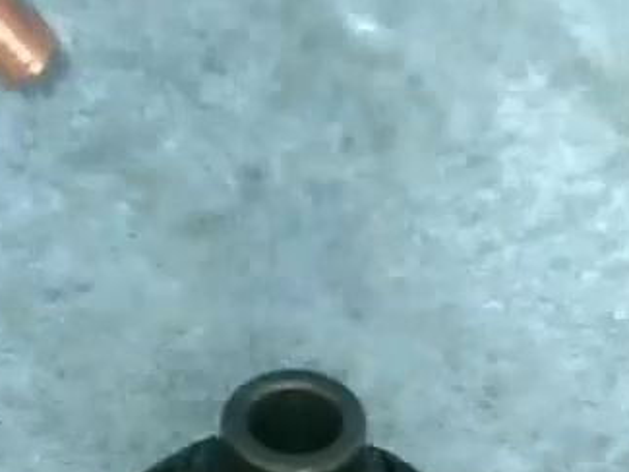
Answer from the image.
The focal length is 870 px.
Looking at this photo, what's the depth of the point at 422,376? 5.4 in.
Compute the depth of the point at 8,467 in camera coordinates. 6.3 in.
The point at 95,405 from the point at 471,391, distance? 2.5 in.
When you look at this picture and think about how far things are from the camera, which would you say is nearer, the point at 455,246 or the point at 577,4? The point at 577,4.
how far away is the point at 577,4 from the point at 422,376 2.5 in.
The point at 95,405 — depth? 5.8 in.
Estimate how far from the lens the point at 471,391 is. 5.5 in.
